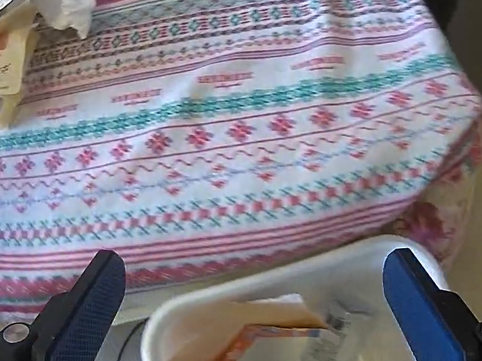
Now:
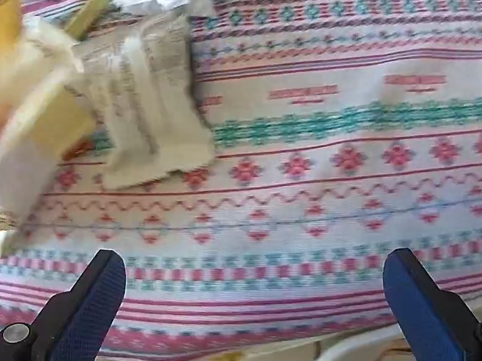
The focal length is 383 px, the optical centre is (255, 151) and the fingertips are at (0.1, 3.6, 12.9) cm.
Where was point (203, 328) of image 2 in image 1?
[50, 273]
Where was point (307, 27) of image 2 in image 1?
[148, 46]
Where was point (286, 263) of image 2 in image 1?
[107, 221]
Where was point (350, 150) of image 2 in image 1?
[159, 135]
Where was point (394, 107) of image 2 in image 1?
[201, 101]
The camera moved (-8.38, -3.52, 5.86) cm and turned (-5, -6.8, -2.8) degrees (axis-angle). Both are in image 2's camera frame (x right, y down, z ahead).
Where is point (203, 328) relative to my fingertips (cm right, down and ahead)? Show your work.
Same point in image 1: (50, 273)
Lens distortion: large, but it mostly cancels out here
With the camera's turn undone = (50, 273) rotated by (5, 6.8, 2.8) degrees = (104, 223)
Parallax in y = 223 - 328 = -105 px
Pixels from centre = 223 - 151 = 72 px
Depth = (focal length · move down - pixels from centre · move ahead) / parallax = (383 · (-3.52) - 72 · 5.86) / (-105) = (-1348.16 - 421.92) / (-105) = -1770.08 / (-105) = 16.9 cm
Right of the camera ≈ -2.5 cm
Down from the camera ≈ 8.5 cm
From the fingertips = (right, down, depth) - fingertips = (-2.5, 8.5, 16.9) - (0.1, 3.6, 12.9) = (-2.6, 4.9, 4.0) cm
Between the fingers? no
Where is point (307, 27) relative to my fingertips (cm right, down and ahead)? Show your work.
Same point in image 1: (148, 46)
Lens distortion: too large to triangulate
Depth ≈ 24.5 cm
Right of the camera ≈ 3.5 cm
Down from the camera ≈ -8.3 cm
From the fingertips = (right, down, depth) - fingertips = (3.5, -8.3, 24.5) - (0.1, 3.6, 12.9) = (3.4, -11.9, 11.6) cm
Between the fingers? no
